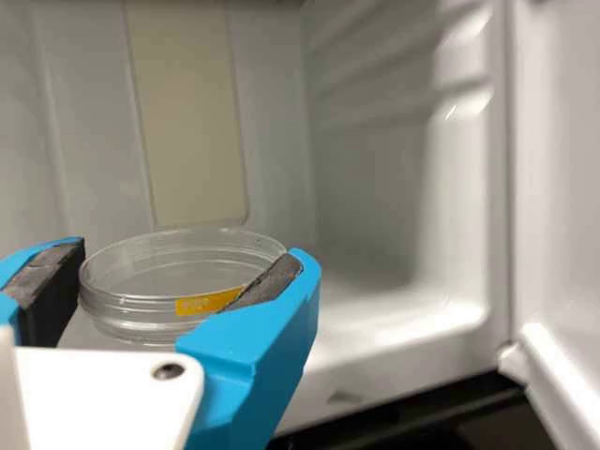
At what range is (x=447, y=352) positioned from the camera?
24.0 cm

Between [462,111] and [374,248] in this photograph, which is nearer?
[462,111]

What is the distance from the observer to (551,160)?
21.4 centimetres

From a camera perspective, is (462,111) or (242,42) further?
(242,42)

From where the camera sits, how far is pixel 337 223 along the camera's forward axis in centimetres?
41.4

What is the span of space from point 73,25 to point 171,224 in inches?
7.15

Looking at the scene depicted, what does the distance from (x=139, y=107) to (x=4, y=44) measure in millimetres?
106

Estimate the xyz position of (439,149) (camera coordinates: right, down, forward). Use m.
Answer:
(0.088, -0.047, 0.269)

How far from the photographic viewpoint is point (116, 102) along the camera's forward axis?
0.368 metres

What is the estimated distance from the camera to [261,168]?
1.371 feet

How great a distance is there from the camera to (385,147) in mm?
323

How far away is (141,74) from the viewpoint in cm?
37.3

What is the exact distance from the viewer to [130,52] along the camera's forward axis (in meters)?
0.366

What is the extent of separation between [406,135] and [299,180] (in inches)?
6.00

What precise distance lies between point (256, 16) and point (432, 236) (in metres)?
0.264

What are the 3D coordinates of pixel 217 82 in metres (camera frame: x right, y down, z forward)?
(-0.076, -0.132, 0.393)
